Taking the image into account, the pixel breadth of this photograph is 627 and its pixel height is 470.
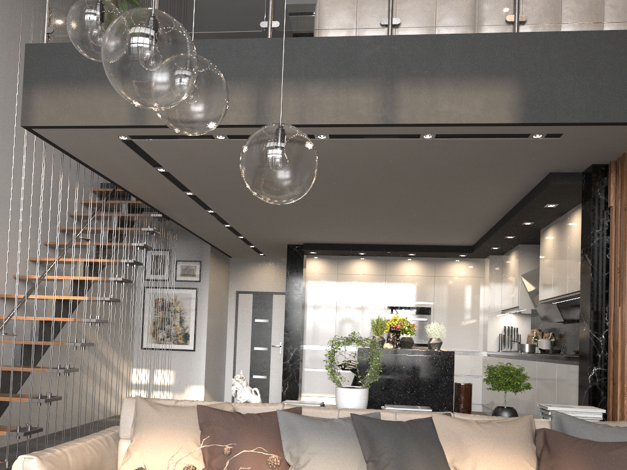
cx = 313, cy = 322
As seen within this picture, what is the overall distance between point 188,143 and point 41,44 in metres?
1.20

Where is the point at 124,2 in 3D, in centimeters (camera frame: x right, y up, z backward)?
(-136, 230, -385)

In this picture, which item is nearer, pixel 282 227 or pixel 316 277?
pixel 282 227

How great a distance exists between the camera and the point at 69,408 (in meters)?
6.70

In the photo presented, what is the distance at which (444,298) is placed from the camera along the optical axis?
811 cm

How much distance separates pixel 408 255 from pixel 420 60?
4.64 metres

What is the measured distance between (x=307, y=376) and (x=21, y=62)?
5.34m

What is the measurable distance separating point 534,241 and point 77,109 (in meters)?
5.32

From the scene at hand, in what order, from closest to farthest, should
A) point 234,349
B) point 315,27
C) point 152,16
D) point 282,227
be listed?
point 152,16 < point 315,27 < point 282,227 < point 234,349

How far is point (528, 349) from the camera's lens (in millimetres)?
6474

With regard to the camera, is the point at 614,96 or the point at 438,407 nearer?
the point at 614,96

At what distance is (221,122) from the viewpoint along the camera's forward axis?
3658 millimetres

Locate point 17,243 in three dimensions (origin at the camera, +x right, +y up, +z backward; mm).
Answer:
(-3100, 827, -5612)

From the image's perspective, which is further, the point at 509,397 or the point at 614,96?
the point at 509,397

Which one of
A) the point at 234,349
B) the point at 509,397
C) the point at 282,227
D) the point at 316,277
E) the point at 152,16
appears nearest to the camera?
the point at 152,16

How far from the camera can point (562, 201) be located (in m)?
4.85

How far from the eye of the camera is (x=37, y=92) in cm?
381

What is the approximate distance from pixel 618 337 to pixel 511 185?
5.45 ft

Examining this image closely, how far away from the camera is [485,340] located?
25.9 ft

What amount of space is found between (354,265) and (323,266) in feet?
1.56

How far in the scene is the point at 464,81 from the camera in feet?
11.5

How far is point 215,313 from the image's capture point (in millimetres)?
8799

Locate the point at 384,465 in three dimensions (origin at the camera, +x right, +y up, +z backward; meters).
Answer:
(0.35, -0.70, -2.64)
